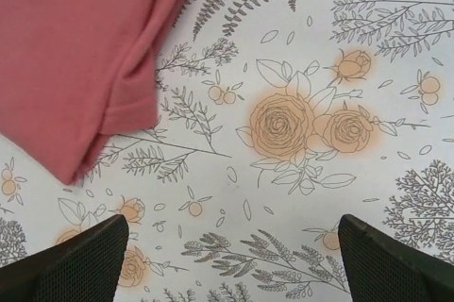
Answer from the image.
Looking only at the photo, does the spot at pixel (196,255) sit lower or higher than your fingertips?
lower
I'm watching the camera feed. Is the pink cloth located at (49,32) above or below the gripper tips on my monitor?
above
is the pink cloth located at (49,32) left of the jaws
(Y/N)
Y
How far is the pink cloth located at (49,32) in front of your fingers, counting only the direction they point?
16.8 cm
